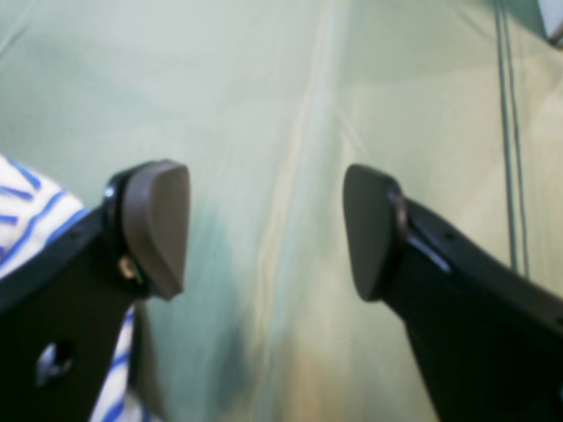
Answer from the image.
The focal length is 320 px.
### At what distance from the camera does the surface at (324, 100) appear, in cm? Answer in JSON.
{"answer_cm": 24.0}

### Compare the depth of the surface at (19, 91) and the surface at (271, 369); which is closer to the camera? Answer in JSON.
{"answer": "surface at (271, 369)"}

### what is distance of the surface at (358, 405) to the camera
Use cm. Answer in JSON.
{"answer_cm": 16.0}

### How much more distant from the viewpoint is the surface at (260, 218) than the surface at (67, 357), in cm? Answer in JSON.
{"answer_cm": 13.3}

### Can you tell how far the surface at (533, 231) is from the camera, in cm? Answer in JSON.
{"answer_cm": 20.4}

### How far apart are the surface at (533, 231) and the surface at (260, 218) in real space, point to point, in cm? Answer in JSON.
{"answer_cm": 16.8}

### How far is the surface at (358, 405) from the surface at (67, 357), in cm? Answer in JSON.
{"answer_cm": 14.2}

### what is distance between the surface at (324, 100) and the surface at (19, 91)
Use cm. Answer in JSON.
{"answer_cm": 22.9}

